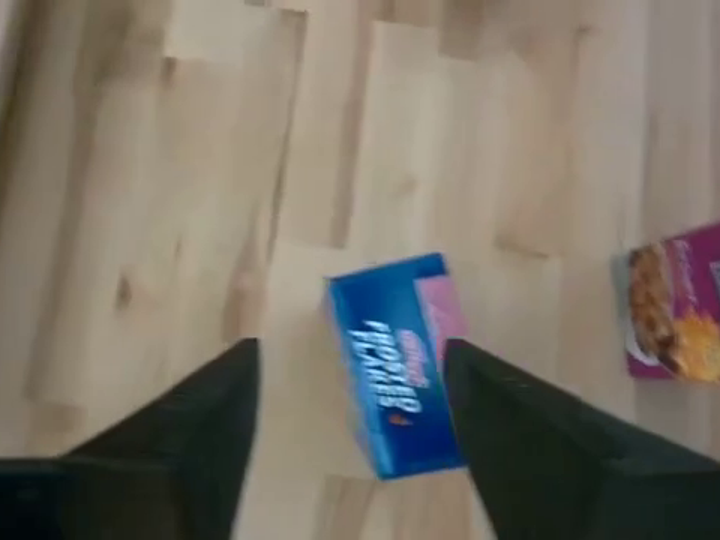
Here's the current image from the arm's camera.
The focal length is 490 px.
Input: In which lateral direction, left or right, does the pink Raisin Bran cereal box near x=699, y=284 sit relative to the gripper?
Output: Right, I think.
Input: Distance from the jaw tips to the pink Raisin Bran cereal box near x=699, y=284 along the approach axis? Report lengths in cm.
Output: The pink Raisin Bran cereal box near x=699, y=284 is 11.8 centimeters ahead.
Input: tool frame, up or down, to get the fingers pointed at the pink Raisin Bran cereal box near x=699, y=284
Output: In the gripper frame, pointing straight at the pink Raisin Bran cereal box near x=699, y=284 requires the gripper to move down.
